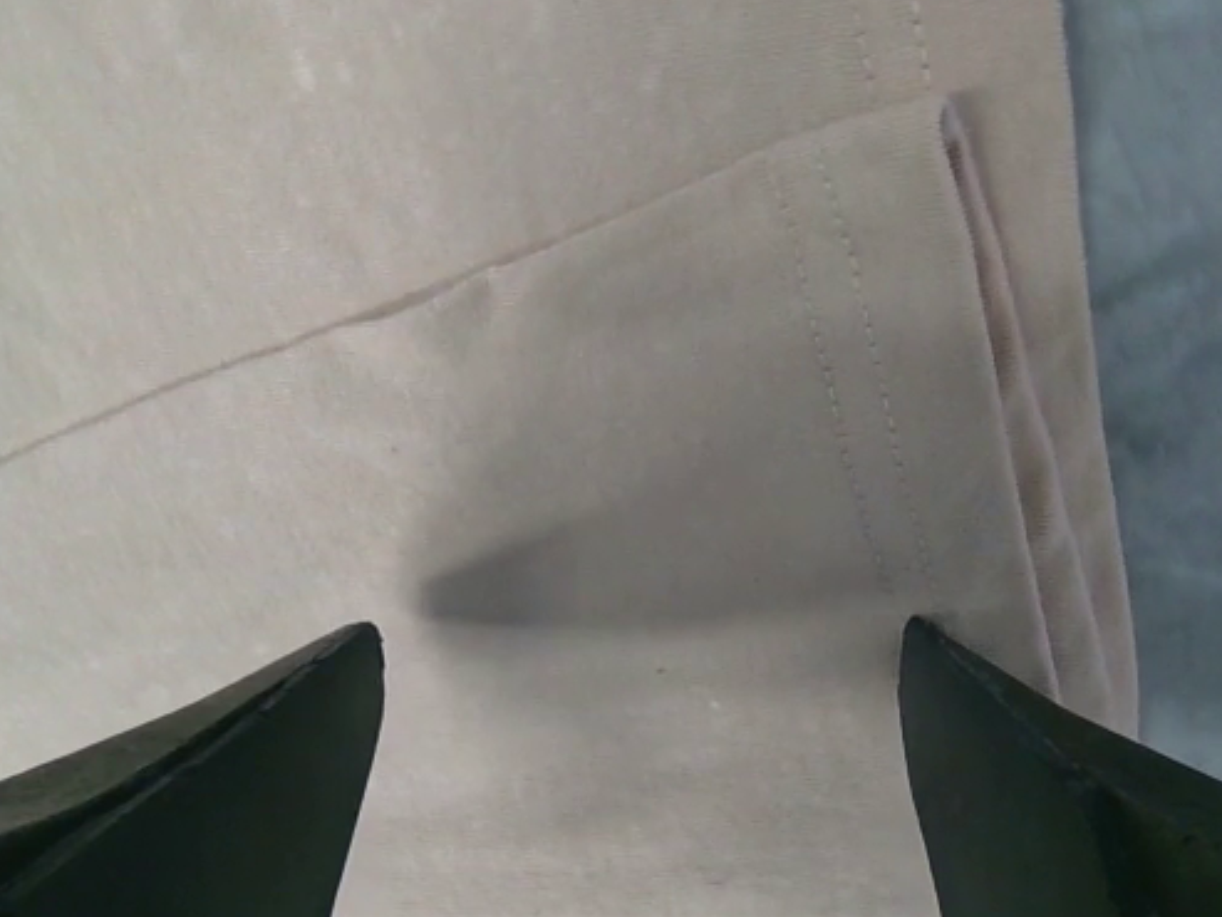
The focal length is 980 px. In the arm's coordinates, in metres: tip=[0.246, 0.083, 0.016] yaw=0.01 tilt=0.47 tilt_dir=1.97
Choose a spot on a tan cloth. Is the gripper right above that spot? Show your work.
Tan cloth: at (529, 306)
Going straight down, the gripper lands at: (646, 628)
Offset right in the image ≈ -0.016 m
Offset up in the image ≈ 0.050 m
Image right, in the arm's axes = (cos(yaw), sin(yaw)) = (cos(0.01), sin(0.01)) = (1.000, 0.010)
Image up, in the arm's axes = (-sin(yaw), cos(yaw)) = (-0.010, 1.000)
Move = offset right · image right + offset up · image up = -0.016 · (1.000, 0.010) + 0.050 · (-0.010, 1.000) = (-0.017, 0.050) m
New position = tip + move = (0.246, 0.083) + (-0.017, 0.050) = (0.229, 0.133) m
Distance to move = √((-0.017)² + 0.050²) = 0.053 m
Lined up (within 0.02 m)? 0.053 ≥ 0.02, so no
